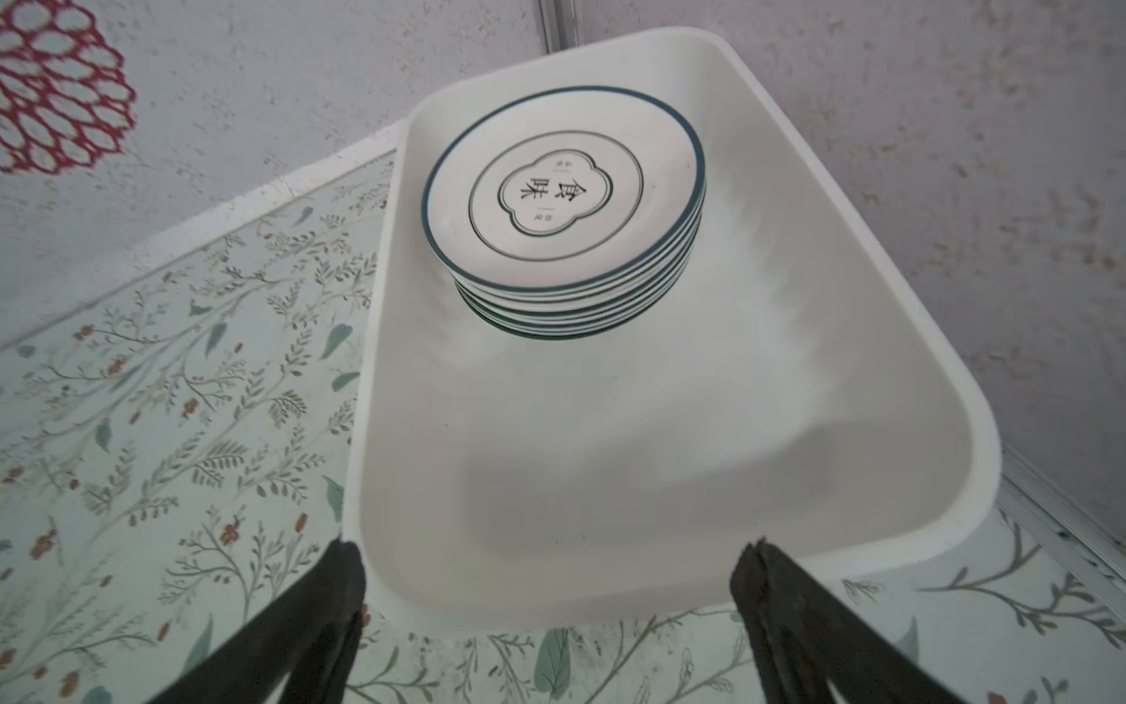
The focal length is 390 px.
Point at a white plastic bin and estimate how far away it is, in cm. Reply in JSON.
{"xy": [670, 456], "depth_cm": 22.1}
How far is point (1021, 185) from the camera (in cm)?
18.0
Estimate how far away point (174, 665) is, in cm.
21.5
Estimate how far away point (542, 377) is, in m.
0.259
